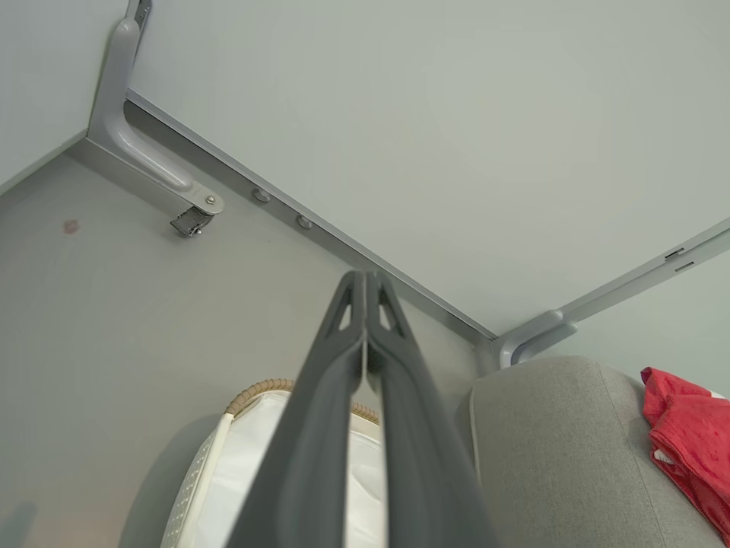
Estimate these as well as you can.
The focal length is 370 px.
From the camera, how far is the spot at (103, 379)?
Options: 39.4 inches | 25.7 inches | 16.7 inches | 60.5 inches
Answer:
16.7 inches
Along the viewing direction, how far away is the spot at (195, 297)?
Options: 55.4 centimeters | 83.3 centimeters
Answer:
55.4 centimeters
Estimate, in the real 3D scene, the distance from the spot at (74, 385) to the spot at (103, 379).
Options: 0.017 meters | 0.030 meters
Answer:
0.030 meters
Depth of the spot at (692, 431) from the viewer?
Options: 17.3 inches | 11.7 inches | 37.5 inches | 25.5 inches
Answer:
17.3 inches
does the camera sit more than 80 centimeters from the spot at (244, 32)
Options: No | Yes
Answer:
No
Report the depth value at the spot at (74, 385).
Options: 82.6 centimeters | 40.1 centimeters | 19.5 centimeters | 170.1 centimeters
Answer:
40.1 centimeters
